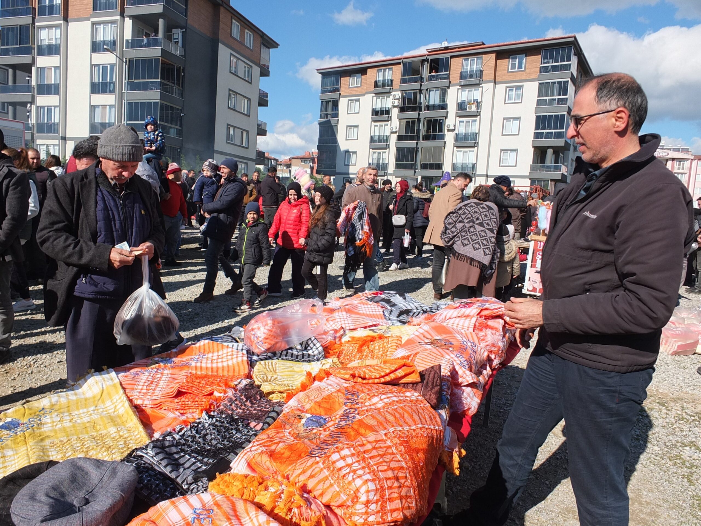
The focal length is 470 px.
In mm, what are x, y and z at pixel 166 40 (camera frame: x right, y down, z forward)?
(-12238, -14793, 31438)

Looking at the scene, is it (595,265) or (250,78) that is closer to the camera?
(595,265)

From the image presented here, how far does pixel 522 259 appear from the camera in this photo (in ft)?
31.0

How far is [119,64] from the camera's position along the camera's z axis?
107 ft

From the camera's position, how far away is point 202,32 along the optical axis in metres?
34.8

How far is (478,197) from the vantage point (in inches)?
242

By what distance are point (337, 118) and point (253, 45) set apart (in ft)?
46.2

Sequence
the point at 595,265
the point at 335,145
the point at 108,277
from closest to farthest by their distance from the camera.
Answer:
1. the point at 595,265
2. the point at 108,277
3. the point at 335,145

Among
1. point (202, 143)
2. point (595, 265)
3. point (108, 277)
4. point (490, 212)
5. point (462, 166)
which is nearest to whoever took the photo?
point (595, 265)

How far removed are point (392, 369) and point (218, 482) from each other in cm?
102

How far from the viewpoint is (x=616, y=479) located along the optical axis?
192 centimetres

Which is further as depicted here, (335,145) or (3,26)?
(335,145)

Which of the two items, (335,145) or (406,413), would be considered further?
(335,145)

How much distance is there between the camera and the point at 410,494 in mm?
1604

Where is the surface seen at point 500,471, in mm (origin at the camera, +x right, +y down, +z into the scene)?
(752, 1045, 2367)

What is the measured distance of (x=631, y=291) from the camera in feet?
5.64

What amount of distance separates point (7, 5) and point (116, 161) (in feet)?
153

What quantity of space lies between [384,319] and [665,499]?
83.2 inches

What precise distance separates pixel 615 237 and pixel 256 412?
175 cm

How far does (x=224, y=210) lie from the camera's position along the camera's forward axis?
6344mm

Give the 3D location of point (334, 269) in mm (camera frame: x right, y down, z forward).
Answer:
(-341, 149, 10039)

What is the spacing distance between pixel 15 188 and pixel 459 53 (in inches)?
1815

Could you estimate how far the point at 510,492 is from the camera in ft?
7.64
